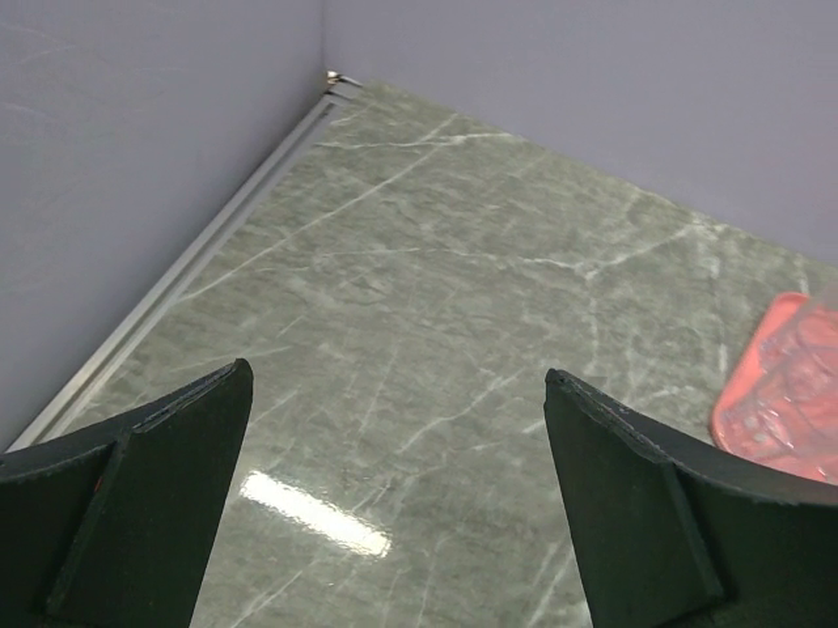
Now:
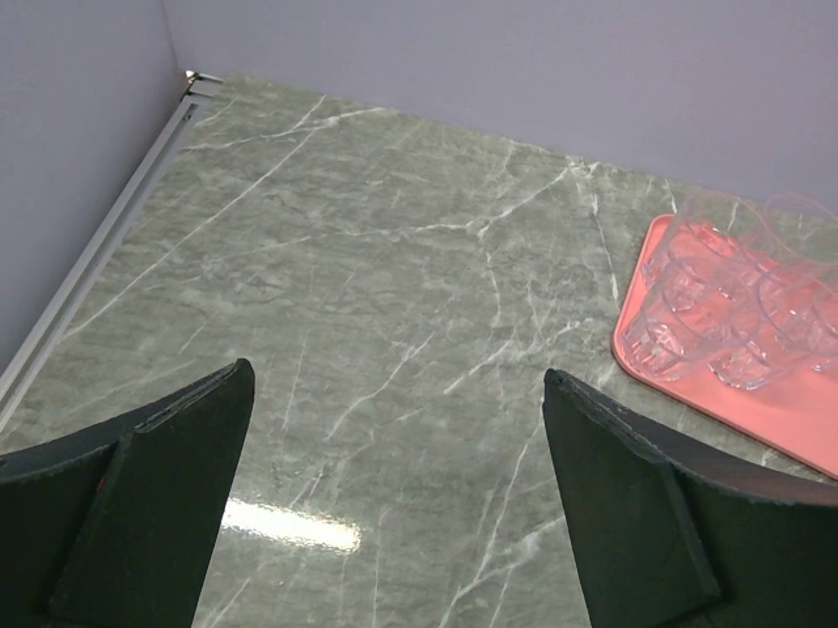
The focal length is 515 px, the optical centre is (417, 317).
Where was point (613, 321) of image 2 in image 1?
[715, 395]
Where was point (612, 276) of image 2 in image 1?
[721, 347]
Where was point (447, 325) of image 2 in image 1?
[538, 363]
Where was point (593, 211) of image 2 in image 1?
[712, 274]
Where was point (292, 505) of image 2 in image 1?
[354, 510]
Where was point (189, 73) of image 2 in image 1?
[331, 74]
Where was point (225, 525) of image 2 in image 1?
[287, 514]
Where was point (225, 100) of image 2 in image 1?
[362, 104]
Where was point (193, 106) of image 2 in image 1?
[331, 105]
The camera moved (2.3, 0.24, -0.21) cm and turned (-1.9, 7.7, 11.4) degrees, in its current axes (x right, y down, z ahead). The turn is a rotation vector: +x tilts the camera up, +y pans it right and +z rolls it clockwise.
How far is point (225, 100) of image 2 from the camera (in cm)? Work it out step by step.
Same point in image 1: (362, 104)
Lens distortion: small
With the camera's turn undone = (362, 104) rotated by (1.9, -7.7, -11.4) degrees = (245, 100)
Disparity in x = 245 − 225 = 20 px
Pixels from centre = 245 − 417 = -172 px
Depth = (focal length × move right − pixels from centre × move ahead) ÷ disparity = (515 × 2.3 − (-172) × (-0.21)) ÷ 20 = (1184.5 − 36.12) ÷ 20 = 1148.38 ÷ 20 = 57.4 cm
